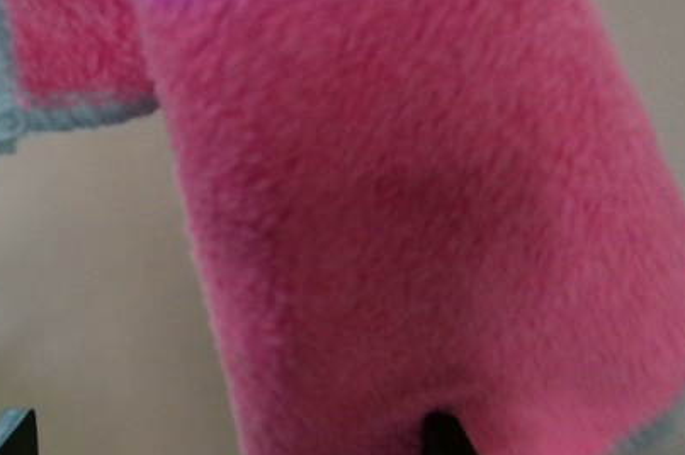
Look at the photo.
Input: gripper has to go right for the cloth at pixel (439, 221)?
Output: Yes
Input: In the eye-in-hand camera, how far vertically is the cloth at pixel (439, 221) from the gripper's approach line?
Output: Shift 0.058 m up to line up.
